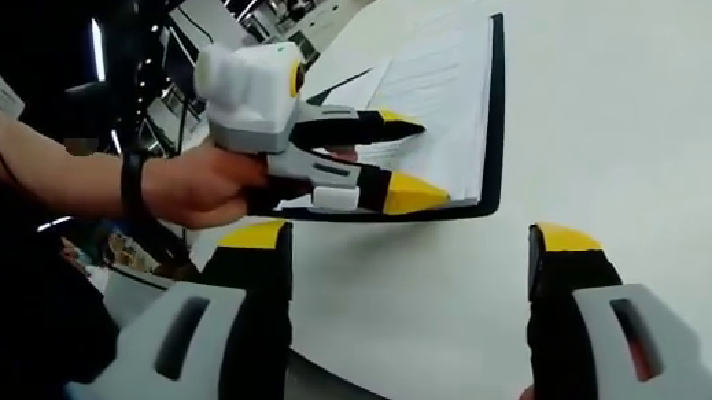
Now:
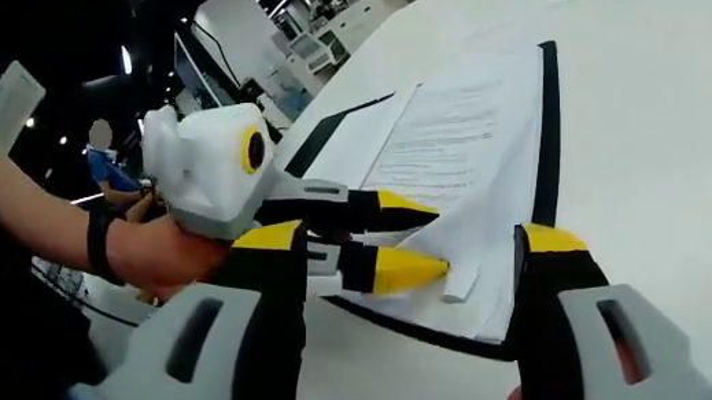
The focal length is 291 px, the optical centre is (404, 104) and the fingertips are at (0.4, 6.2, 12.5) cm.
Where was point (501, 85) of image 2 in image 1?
[460, 48]
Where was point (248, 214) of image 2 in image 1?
[287, 132]
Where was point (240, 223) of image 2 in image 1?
[283, 138]
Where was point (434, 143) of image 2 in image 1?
[408, 92]
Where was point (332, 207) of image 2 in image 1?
[346, 123]
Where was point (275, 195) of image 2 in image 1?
[302, 119]
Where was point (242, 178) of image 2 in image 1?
[287, 99]
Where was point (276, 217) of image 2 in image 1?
[300, 139]
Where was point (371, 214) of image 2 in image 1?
[376, 129]
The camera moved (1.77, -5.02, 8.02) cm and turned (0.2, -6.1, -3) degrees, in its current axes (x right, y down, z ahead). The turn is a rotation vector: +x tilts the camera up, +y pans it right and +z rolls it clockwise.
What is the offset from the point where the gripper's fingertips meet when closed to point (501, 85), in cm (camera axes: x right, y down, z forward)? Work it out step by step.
Same point in image 1: (460, 48)
Lens distortion: small
Without the rotation = (460, 48) rotated by (-0.2, 6.1, 3) degrees = (496, 51)
Parallax in y = 51 − 85 = -34 px
Pixels from centre = 51 − 104 = -53 px
Depth = (focal length × move down − pixels from centre × move ahead) / parallax = (291 × (-5.02) − (-53) × 8.02) / (-34) = (-1460.82 − (-425.06)) / (-34) = -1035.76 / (-34) = 30.5 cm
Right of the camera ≈ 10.6 cm
Down from the camera ≈ -2.0 cm
Offset = (right, down, depth) − fingertips = (10.6, -2.0, 30.5) − (0.4, 6.2, 12.5) = (10.2, -8.2, 18.0) cm
Between the fingers? no
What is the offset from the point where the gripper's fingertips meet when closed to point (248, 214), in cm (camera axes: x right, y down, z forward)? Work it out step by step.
Same point in image 1: (287, 132)
Lens distortion: too large to triangulate
Estimated depth ≈ 14.4 cm
Right of the camera ≈ -9.1 cm
Down from the camera ≈ 6.5 cm
Offset = (right, down, depth) − fingertips = (-9.1, 6.5, 14.4) − (0.4, 6.2, 12.5) = (-9.5, 0.3, 1.9) cm
Between the fingers? no
